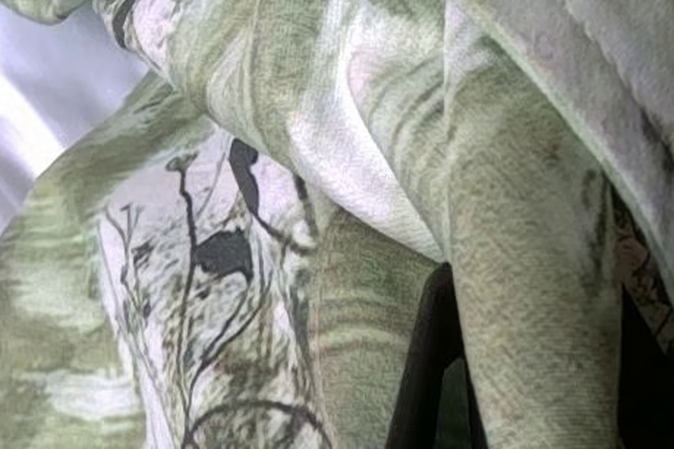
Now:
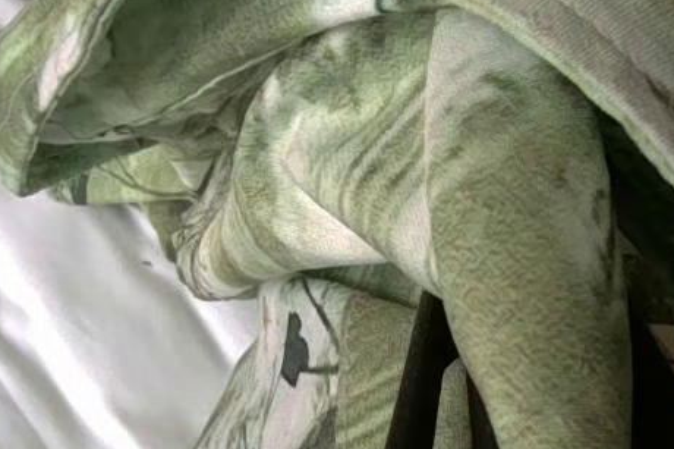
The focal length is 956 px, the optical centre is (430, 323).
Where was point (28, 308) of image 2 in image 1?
out of view
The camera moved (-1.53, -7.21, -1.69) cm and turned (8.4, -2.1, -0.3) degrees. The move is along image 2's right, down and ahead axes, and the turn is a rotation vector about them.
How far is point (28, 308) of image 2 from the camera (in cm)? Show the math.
Same point in image 1: out of view, so can't triangulate
Estimated depth ≈ 37.4 cm
